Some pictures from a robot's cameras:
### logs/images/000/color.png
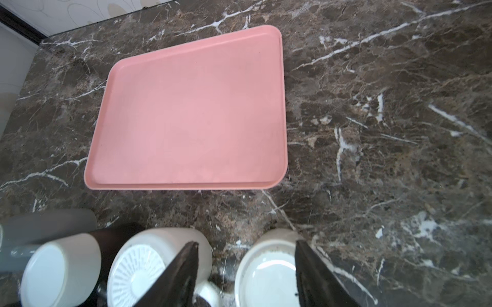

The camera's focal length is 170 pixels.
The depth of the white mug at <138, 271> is 17.5 cm.
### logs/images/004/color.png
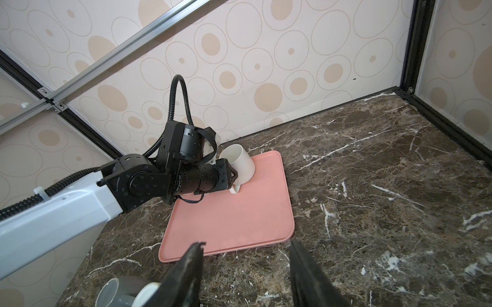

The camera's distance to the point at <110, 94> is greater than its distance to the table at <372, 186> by 28.6 cm.
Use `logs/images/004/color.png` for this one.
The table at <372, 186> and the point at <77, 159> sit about 103.2 cm from each other.
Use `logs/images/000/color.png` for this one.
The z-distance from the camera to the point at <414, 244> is 19.1 cm.
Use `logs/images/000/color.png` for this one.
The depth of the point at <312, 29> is 29.3 cm.
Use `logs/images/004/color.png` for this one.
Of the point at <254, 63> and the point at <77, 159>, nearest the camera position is the point at <254, 63>.
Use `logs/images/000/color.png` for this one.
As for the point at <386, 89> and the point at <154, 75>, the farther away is the point at <154, 75>.
